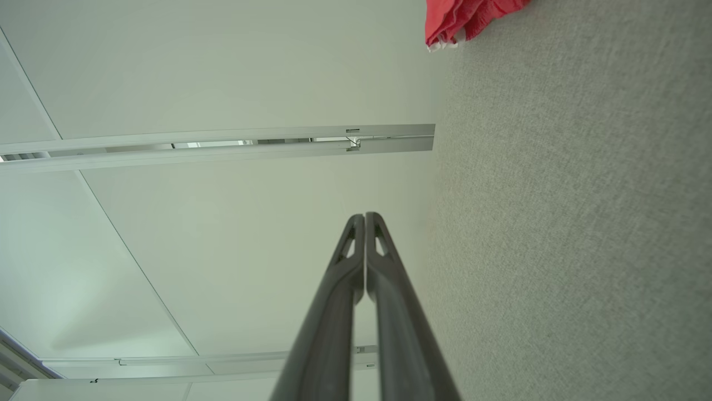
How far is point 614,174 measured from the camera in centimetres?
13.1

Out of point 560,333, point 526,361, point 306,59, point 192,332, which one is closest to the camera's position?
point 560,333

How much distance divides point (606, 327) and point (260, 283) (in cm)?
103.2

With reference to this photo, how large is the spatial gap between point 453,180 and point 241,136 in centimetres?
58.7

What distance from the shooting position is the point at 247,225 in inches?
34.36

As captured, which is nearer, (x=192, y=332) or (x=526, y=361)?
(x=526, y=361)

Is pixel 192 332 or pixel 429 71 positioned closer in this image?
pixel 429 71

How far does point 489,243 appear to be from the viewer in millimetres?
243

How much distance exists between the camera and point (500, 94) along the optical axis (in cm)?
22.2

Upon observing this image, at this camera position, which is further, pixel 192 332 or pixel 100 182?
pixel 192 332

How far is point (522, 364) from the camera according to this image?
0.206 meters

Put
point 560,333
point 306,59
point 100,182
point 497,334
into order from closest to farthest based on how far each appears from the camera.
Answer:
point 560,333
point 497,334
point 306,59
point 100,182

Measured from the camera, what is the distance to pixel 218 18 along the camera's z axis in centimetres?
57.6

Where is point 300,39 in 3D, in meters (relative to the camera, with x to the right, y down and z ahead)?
(-0.121, -0.354, 0.602)

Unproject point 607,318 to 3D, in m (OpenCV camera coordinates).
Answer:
(0.131, 0.062, 0.137)

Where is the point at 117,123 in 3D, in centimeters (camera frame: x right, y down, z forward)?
(-60.9, -19.5, 68.5)

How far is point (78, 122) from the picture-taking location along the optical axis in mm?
677

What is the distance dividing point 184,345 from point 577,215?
1.525 meters

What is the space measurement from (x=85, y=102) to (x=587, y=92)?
96.2 cm

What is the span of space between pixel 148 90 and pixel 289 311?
882 millimetres

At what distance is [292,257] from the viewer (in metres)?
0.954

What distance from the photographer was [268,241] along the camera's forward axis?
91.3 cm

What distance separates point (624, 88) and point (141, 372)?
194.4 cm
